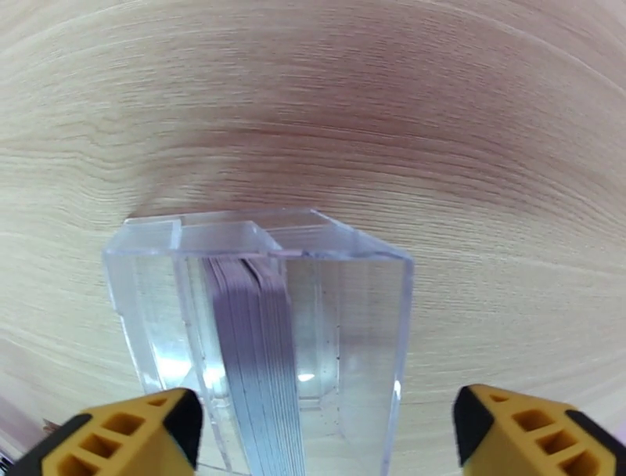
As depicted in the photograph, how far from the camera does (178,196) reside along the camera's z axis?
136 millimetres

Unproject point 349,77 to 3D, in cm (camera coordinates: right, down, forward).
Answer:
(1.1, -7.2, 12.8)

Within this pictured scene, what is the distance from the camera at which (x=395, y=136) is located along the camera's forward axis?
13.5 centimetres

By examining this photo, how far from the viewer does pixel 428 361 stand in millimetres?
165

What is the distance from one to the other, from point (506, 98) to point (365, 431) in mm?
202

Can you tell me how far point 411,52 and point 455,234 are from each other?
0.087 metres

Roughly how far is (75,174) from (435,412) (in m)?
0.247

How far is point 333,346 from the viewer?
0.158 metres

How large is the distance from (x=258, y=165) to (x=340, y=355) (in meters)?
0.099

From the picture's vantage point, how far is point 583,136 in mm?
138

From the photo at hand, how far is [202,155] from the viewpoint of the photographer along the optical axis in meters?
0.132

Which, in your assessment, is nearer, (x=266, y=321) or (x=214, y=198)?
(x=266, y=321)

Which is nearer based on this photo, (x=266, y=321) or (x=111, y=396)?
(x=266, y=321)

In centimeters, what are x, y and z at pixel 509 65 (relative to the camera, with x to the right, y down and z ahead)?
(9.4, -9.2, 12.7)

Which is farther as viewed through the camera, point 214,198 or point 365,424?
point 365,424

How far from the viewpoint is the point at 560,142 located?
139 mm

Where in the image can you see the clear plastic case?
(352, 313)

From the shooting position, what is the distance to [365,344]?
159 millimetres
